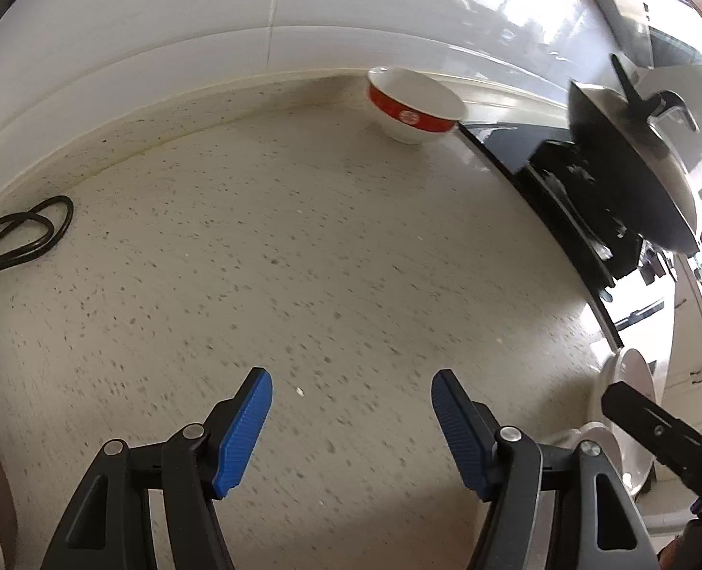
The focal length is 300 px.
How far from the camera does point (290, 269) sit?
7.20 inches

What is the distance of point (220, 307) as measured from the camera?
16.1 centimetres

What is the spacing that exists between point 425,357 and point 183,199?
0.661 ft

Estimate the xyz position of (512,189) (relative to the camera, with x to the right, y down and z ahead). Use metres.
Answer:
(0.187, -0.112, 0.297)

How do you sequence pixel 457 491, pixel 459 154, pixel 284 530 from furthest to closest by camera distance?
pixel 459 154
pixel 457 491
pixel 284 530

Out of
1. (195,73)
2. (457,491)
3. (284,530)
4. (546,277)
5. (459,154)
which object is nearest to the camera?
(284,530)

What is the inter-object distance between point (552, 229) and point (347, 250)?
9.80 inches

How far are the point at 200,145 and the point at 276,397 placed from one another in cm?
21.4

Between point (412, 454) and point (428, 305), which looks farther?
point (428, 305)

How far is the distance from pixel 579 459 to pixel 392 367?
12.2 centimetres

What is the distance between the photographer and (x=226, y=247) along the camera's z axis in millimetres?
179

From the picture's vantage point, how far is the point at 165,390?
5.17 inches

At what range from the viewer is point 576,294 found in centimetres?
24.9

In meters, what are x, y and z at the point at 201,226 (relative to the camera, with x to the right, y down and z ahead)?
(-0.101, -0.040, 0.181)

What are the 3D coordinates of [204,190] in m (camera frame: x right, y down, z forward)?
(-0.109, -0.071, 0.195)

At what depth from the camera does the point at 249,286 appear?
171 millimetres

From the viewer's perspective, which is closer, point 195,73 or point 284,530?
point 284,530

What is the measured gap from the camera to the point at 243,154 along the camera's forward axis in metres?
0.220

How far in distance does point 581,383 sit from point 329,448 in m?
0.229

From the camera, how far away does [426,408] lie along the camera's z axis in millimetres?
163

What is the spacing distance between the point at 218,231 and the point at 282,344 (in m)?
0.088

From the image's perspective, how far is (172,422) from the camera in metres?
0.125

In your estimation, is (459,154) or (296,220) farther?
(459,154)
